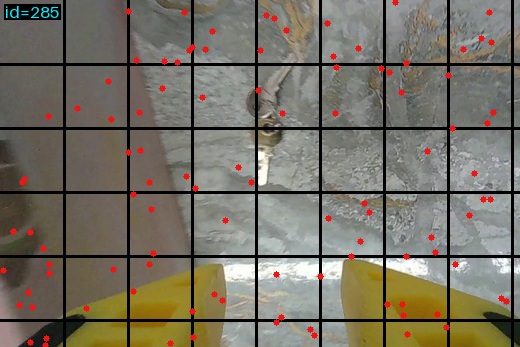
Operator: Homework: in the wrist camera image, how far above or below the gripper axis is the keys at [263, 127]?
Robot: up: 18 millimetres
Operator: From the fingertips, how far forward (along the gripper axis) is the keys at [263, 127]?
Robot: 69 millimetres
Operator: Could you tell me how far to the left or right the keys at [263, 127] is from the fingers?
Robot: left: 8 millimetres
